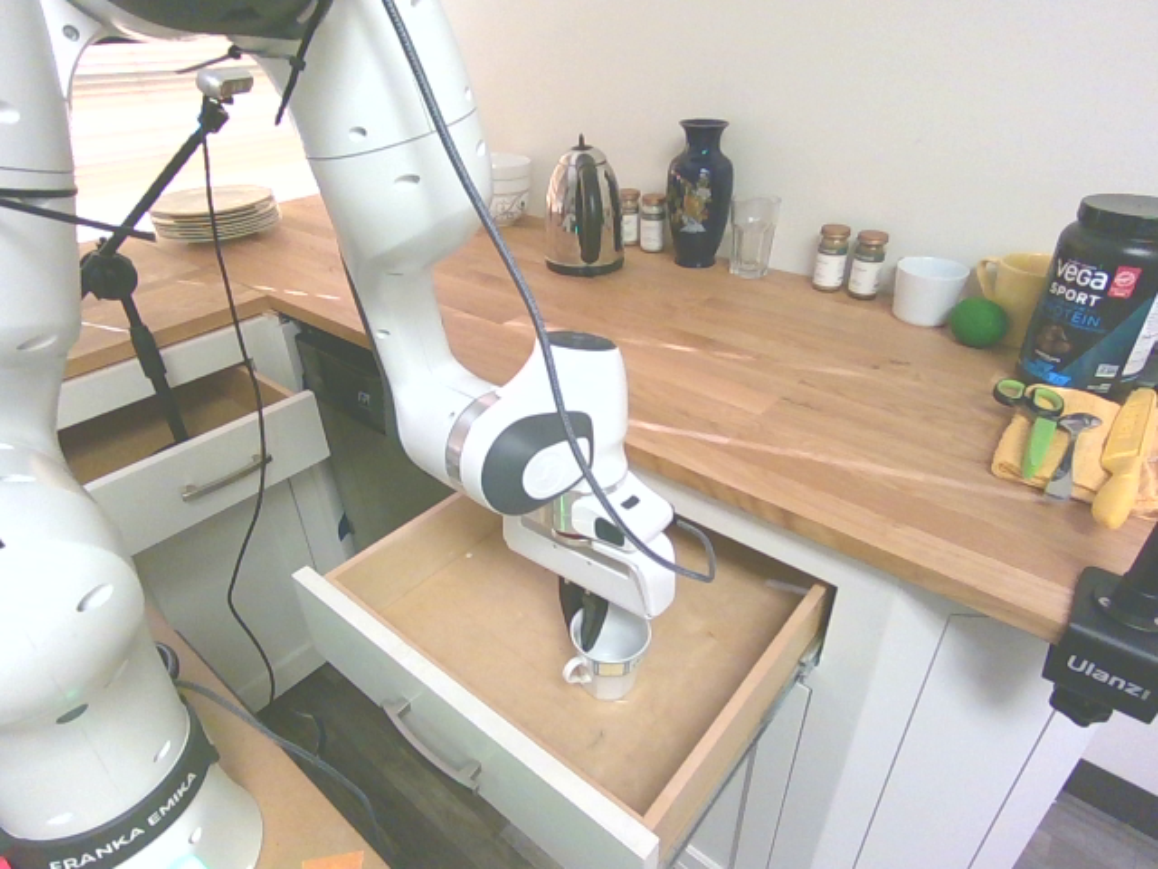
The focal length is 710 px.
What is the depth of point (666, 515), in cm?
64.0
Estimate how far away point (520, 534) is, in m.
0.737
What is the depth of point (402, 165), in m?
0.399
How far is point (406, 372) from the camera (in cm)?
58.4
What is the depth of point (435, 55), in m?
0.385
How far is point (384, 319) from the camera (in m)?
0.547
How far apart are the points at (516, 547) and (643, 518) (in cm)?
18.0
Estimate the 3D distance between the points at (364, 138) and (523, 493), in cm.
27.1
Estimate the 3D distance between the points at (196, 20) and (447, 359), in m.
0.341
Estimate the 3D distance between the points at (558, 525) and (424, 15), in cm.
41.5
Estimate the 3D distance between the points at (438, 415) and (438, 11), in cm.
29.0
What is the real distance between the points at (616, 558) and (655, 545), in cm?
4.1
